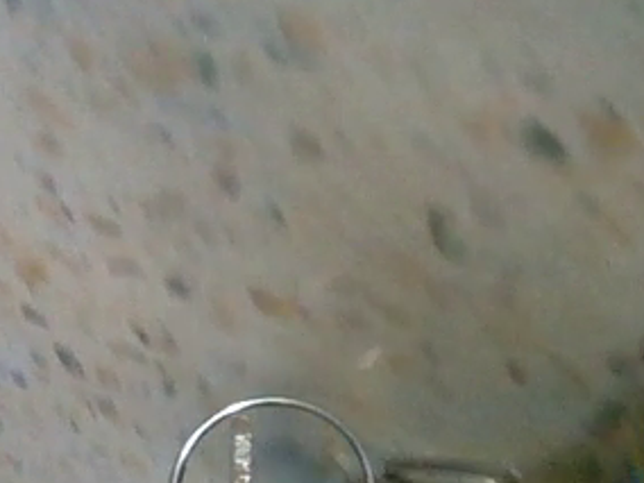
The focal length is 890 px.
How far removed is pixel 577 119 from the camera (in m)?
0.051

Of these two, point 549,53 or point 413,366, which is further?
point 413,366

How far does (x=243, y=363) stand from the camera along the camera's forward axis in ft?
0.272

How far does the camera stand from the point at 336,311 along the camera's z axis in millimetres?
72

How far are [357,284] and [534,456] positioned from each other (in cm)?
2.4

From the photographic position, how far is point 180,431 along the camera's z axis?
0.099 m

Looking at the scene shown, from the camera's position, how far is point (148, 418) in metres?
0.099

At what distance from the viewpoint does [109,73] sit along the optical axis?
61mm

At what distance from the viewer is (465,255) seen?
0.205 feet

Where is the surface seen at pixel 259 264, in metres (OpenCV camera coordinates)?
(-0.005, 0.002, 0.071)

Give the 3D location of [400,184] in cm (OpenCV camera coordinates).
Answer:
(0.5, -0.4, 6.0)

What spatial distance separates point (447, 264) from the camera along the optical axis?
64 mm

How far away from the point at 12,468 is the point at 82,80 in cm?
8.5

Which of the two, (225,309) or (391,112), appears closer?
(391,112)

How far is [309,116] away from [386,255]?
0.042 ft

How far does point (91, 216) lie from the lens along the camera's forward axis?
7.4 cm

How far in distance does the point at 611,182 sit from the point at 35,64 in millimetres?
40

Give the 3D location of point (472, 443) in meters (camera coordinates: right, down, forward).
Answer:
(0.013, 0.018, 0.080)

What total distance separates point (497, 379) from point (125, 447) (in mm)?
54

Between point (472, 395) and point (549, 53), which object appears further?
point (472, 395)
